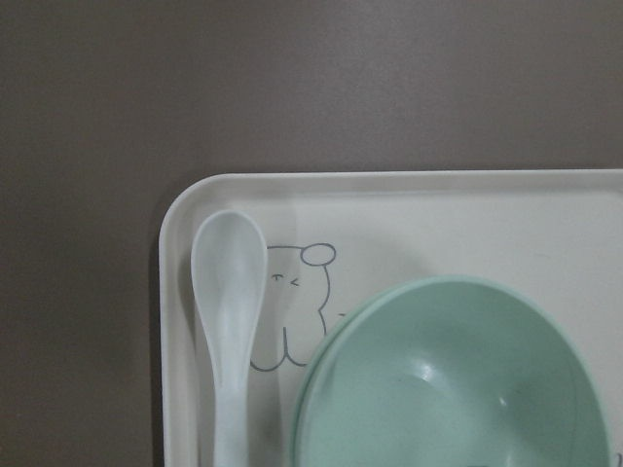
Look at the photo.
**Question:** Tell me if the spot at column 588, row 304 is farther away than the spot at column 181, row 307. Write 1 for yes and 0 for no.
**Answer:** 1

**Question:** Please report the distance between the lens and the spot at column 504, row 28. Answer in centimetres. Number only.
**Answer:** 29.5

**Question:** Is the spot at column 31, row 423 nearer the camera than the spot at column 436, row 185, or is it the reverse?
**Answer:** spot at column 31, row 423

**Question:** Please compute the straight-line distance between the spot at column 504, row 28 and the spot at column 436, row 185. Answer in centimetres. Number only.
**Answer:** 12.4

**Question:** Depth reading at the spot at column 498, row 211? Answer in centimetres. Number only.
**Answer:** 27.0

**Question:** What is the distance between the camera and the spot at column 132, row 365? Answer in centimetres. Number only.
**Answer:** 21.6

